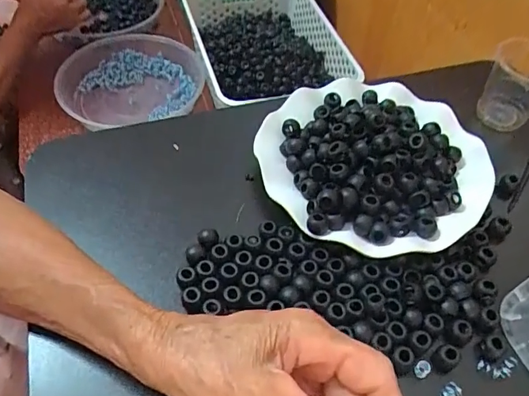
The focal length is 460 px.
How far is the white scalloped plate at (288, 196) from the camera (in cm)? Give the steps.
Edge pixels: (259, 166), (493, 166)
True size ~ 18.4 cm
Apparent size = 493 - 259 = 234 px
Depth = focal length * true size / apparent size = 460 * 18.4 / 234 = 36.2 cm
